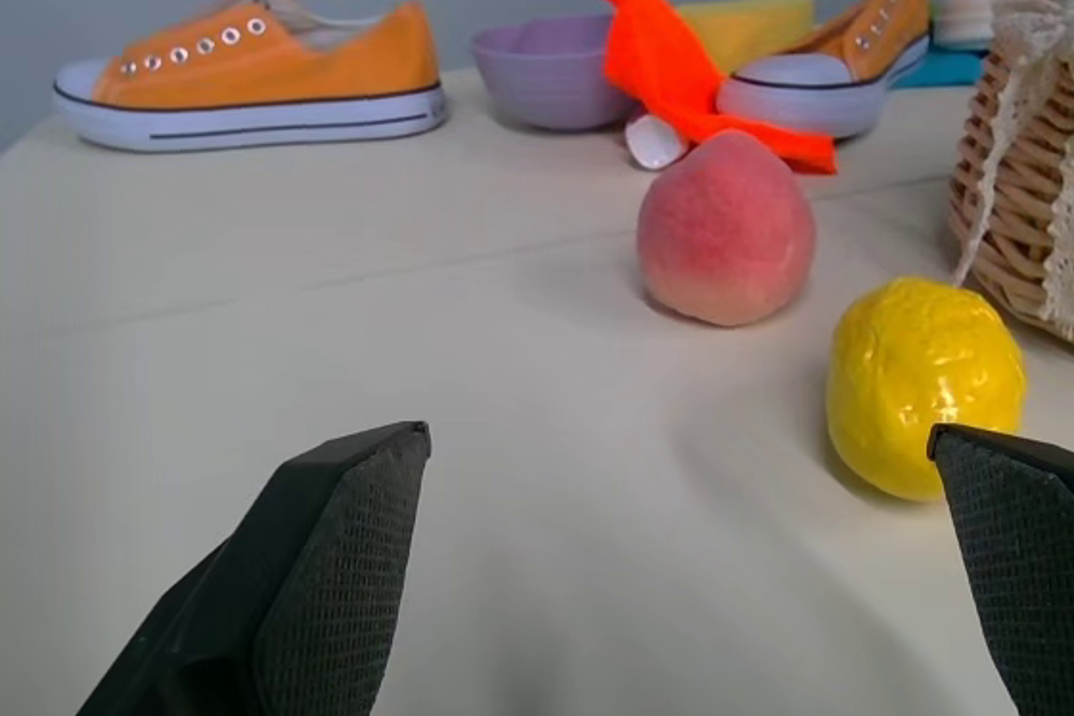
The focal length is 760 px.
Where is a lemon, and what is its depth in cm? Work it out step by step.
Pixel: (923, 387)
Edges: (835, 452), (998, 313)
Span in the image = sqrt((998 - 835)^2 + (452 - 313)^2) = 214 px
Actual span ≈ 5.7 cm
Distance = focal length * actual span / span in the image = 760 * 5.7 / 214 = 20.2 cm
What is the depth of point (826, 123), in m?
0.422
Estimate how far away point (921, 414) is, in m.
0.185
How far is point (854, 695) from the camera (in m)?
0.160
